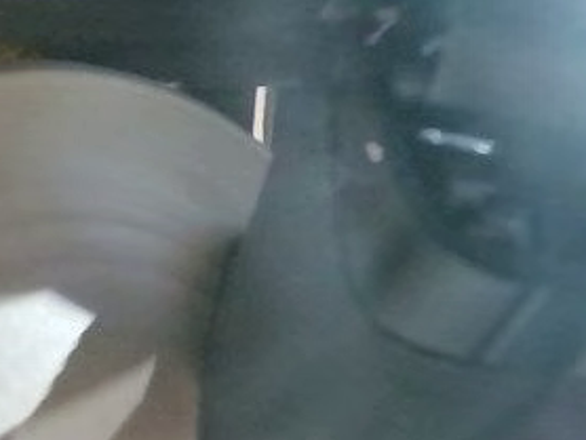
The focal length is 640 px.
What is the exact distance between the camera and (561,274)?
0.041 metres

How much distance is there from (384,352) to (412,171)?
0.013 m

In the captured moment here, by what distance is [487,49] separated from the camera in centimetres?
4.5

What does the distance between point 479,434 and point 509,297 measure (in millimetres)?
15

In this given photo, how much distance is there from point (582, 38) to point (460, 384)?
25 mm

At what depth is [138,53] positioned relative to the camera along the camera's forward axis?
6.3 centimetres

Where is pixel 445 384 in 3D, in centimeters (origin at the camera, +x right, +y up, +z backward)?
(1.1, -1.2, -4.7)

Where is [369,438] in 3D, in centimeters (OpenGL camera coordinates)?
(0.6, -1.8, -5.2)

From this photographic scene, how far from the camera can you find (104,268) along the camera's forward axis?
0.065 metres

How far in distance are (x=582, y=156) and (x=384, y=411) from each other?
0.022 m

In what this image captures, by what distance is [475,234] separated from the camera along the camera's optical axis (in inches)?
1.53

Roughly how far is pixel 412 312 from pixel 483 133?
0.040ft

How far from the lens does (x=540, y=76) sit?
0.150 ft

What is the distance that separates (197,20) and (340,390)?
35 millimetres

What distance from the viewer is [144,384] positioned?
0.289 feet

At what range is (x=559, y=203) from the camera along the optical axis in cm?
4.1

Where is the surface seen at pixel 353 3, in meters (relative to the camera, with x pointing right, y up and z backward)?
(0.005, 0.017, -0.054)

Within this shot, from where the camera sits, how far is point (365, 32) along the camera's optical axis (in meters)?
0.045
